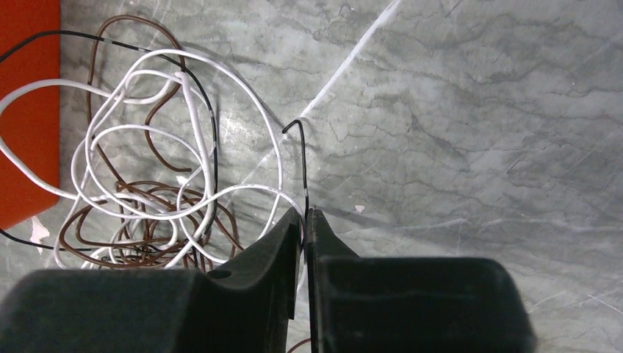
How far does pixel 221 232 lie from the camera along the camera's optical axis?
0.597 ft

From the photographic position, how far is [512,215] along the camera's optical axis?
0.134m

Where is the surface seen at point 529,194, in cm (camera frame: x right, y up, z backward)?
(8.6, -0.8, -12.9)

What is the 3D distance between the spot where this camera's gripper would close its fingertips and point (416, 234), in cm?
5.3

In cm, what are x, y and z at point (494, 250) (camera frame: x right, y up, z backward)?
(8.0, -3.4, -14.3)

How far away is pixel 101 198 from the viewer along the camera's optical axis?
168mm

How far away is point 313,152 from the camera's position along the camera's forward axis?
14.7 cm

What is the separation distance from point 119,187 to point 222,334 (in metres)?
0.176

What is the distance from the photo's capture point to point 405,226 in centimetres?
15.0

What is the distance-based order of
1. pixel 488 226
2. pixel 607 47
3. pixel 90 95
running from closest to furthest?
pixel 607 47
pixel 488 226
pixel 90 95

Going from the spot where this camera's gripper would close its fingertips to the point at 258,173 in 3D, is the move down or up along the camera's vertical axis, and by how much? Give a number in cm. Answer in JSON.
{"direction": "up", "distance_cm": 1.9}

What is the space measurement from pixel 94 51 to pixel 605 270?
248 millimetres

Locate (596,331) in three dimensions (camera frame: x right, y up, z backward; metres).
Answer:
(0.129, -0.072, -0.146)

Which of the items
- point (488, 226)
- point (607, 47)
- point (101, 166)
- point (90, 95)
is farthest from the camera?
point (101, 166)

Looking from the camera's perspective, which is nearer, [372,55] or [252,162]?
[372,55]

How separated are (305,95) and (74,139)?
0.146 meters

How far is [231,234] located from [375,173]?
0.296 feet

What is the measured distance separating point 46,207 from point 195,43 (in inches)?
6.24

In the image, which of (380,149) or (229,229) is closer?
(380,149)

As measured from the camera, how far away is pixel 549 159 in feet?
0.398

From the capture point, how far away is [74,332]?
3.0 centimetres

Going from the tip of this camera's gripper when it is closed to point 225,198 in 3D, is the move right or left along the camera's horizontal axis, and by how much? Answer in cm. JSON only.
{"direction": "left", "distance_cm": 4.3}

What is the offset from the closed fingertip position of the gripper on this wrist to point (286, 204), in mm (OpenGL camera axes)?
(-10, 4, -13)

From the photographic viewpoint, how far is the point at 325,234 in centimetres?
10.5

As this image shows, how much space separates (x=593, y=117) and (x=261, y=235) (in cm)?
15.4

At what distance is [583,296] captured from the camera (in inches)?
5.53

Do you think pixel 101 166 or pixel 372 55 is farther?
pixel 101 166
